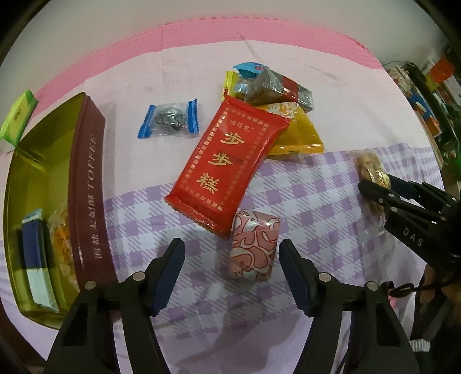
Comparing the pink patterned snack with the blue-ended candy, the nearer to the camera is the pink patterned snack.
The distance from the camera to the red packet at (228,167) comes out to 134 millimetres.
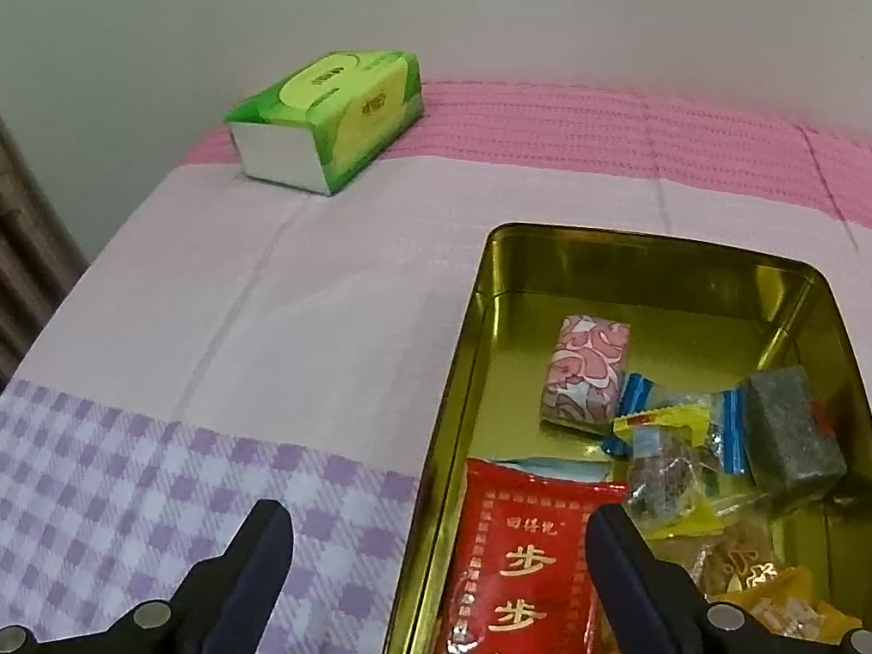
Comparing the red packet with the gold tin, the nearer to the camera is the red packet.
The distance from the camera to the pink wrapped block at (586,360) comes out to 221 millimetres.
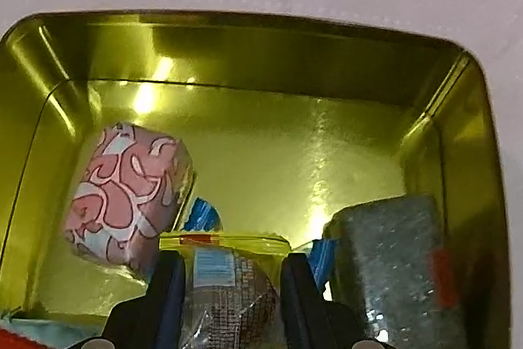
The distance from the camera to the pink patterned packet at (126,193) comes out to 146 millimetres.
